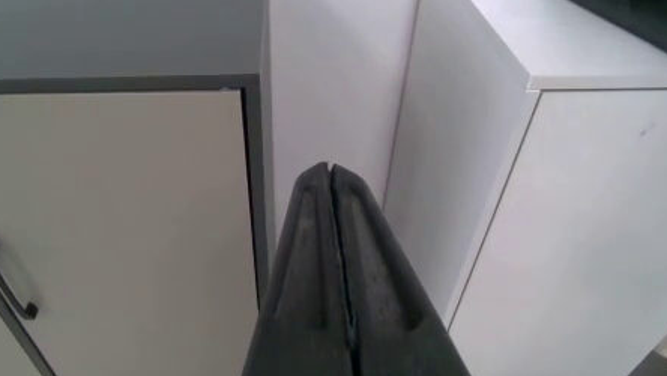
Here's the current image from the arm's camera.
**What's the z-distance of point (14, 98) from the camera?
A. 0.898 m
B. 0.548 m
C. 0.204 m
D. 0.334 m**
D

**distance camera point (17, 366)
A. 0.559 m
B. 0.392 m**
A

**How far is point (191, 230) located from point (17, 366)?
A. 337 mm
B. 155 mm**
A

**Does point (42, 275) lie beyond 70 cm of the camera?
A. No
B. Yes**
A

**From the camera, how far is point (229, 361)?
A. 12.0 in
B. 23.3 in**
B

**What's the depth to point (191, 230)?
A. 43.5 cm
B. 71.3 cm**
A

